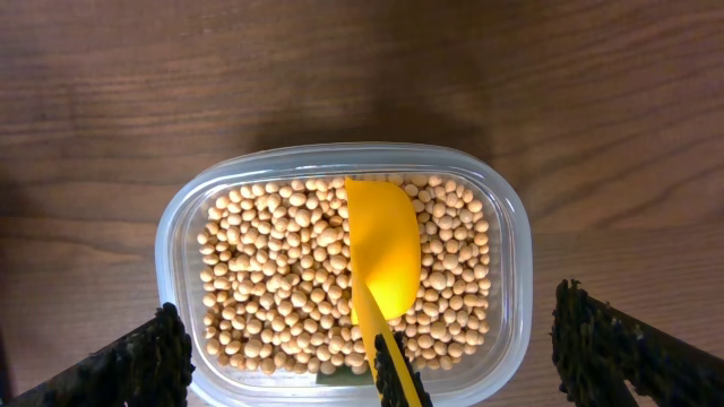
| which farther point (135, 294) vs point (436, 349) | point (135, 294) |
| measured depth of point (483, 198) | 161mm |
| point (483, 198) / point (468, 371) distance | 80mm |
| camera depth of point (135, 147) | 223mm |
| range to point (49, 136) | 223mm |
